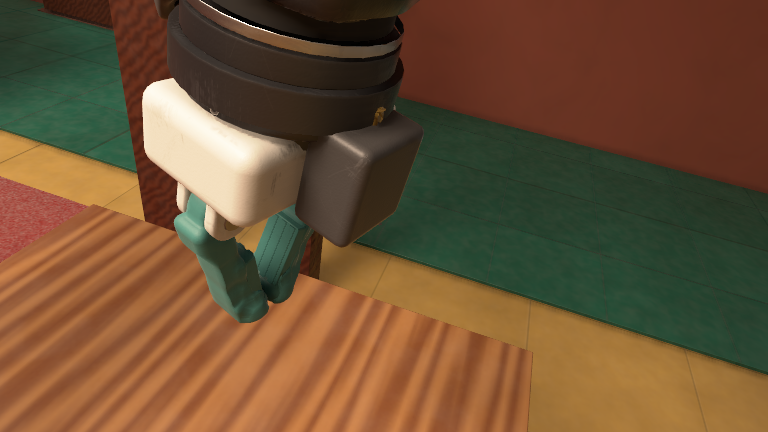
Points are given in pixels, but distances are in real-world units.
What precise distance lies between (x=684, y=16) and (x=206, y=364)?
2928mm

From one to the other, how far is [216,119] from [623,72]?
120.72 inches

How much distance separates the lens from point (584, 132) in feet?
9.787

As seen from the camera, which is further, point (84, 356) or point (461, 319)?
point (461, 319)

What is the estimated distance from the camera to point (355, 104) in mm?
130

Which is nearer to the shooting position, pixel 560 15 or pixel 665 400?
pixel 665 400

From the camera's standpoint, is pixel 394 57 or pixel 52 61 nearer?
pixel 394 57

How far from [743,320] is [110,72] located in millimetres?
3383

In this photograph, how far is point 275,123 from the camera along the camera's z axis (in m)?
0.126

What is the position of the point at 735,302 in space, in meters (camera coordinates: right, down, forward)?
(1.412, 0.348, 1.956)

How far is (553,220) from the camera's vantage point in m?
2.256

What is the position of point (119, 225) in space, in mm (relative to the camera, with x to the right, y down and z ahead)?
(-348, 13, 641)

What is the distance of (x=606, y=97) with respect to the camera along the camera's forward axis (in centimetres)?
284.2

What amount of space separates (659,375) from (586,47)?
1872 mm

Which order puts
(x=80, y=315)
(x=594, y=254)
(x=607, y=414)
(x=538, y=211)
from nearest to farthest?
(x=80, y=315) → (x=607, y=414) → (x=594, y=254) → (x=538, y=211)

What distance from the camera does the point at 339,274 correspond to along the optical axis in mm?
1773

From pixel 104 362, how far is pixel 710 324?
79.96 inches

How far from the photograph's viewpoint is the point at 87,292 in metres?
0.542

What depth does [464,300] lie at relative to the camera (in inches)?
69.28

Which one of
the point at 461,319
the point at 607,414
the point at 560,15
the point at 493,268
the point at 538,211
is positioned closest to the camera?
the point at 607,414

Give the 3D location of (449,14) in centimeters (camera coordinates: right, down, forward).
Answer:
(38.5, -118.5, 286.5)

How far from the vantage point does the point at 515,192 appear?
2417 mm

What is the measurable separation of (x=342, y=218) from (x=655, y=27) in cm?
302.0
